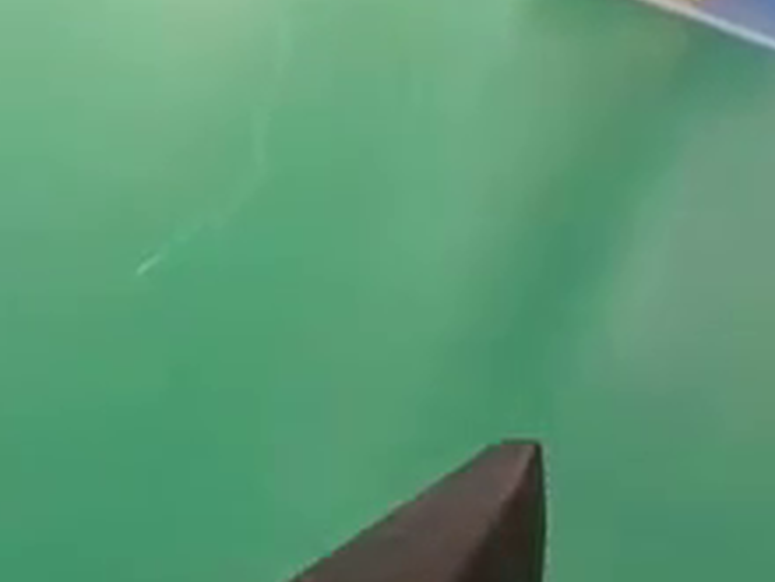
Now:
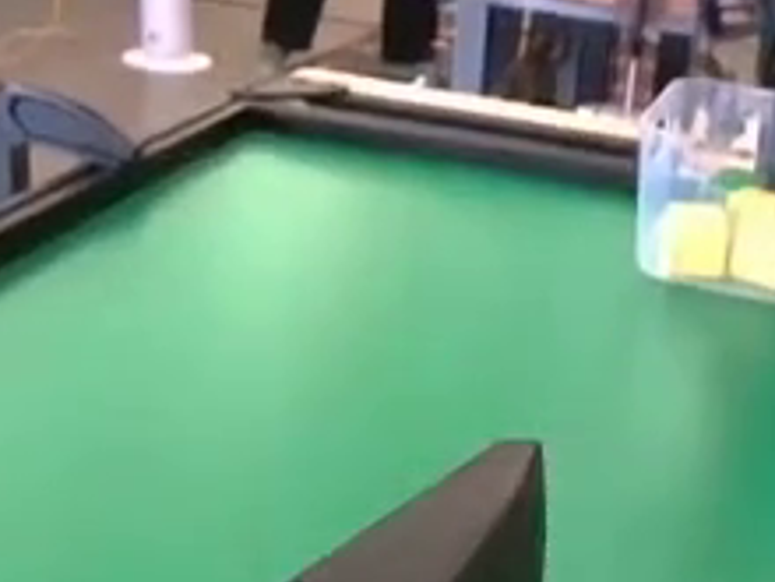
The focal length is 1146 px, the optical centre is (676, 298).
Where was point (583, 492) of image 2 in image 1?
[193, 152]
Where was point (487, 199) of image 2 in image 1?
out of view
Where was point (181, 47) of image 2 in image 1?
out of view
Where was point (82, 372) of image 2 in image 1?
out of view
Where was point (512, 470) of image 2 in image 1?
on the gripper
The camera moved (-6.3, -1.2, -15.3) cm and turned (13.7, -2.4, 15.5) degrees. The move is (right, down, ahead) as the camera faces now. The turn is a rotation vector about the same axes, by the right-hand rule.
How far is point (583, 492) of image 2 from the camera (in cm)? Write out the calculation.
Match in image 1: (193, 152)
Lens distortion: small
With the camera's turn undone = (193, 152) rotated by (-13.7, 2.4, -15.5) degrees = (259, 552)
Shift in x = 259 − 583 = -324 px
Pixels from centre = 259 − 676 = -417 px
Depth = (focal length × move right − pixels from centre × move ahead) ÷ shift = (1146 × (-6.3) − (-417) × (-15.3)) ÷ (-324) = (-7219.8 − 6380.1) ÷ (-324) = -13599.9 ÷ (-324) = 42.0 cm
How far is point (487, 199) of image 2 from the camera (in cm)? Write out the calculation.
Match in image 1: out of view, so can't triangulate
Depth by eye ≈ 68.8 cm
